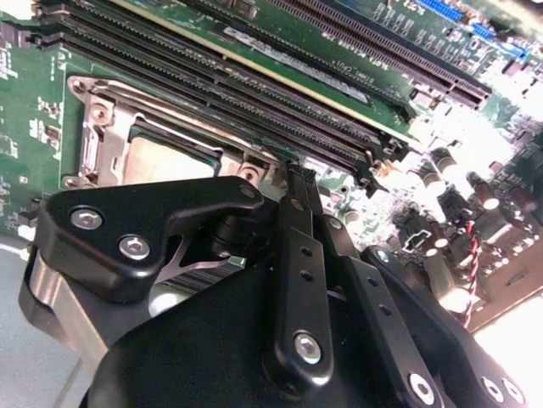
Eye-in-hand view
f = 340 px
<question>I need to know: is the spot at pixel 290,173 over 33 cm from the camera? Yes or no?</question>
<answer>No.</answer>
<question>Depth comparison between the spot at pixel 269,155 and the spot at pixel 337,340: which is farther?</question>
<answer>The spot at pixel 269,155.</answer>
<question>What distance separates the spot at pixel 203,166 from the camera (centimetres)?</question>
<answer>15.2 cm.</answer>
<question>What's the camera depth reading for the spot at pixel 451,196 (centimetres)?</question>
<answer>15.8 cm.</answer>
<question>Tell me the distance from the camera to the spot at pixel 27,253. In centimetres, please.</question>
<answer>20.2 cm.</answer>
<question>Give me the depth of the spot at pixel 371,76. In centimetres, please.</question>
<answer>12.9 cm.</answer>
